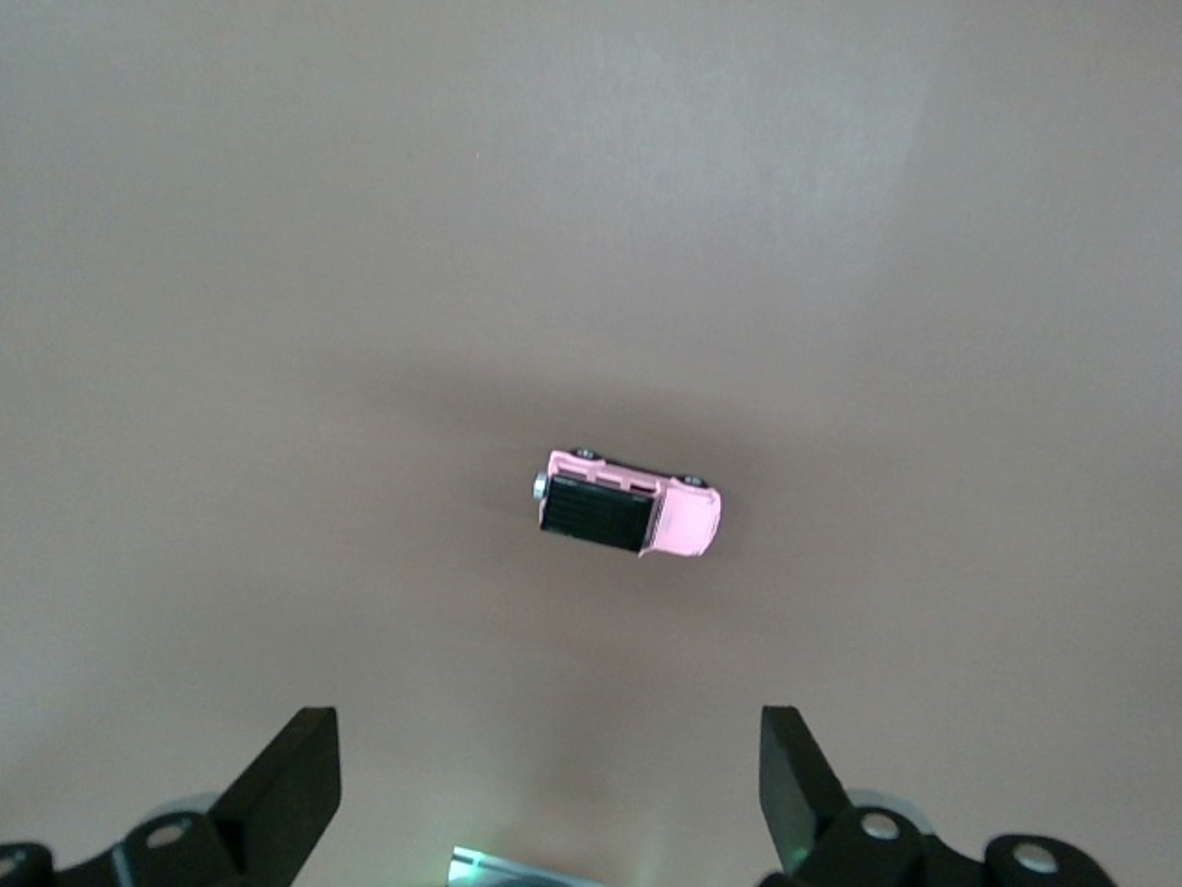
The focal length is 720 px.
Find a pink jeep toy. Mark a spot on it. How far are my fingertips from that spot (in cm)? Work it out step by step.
Where the fingertips would meet: pixel (551, 722), depth ~ 16.4 cm
Pink jeep toy: pixel (597, 499), depth ~ 47.8 cm
Ahead = object depth - fingertip depth = 47.8 - 16.4 = 31.4 cm
Right of the fingertips ~ 1.1 cm
Down from the fingertips ~ -3.0 cm
Straight-line distance = sqrt(ahead**2 + right**2 + down**2) = sqrt(31.4**2 + 1.1**2 + (-3.0)**2) = 31.6 cm
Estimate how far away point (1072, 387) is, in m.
0.482
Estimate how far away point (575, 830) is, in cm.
61.6
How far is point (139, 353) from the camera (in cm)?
53.3
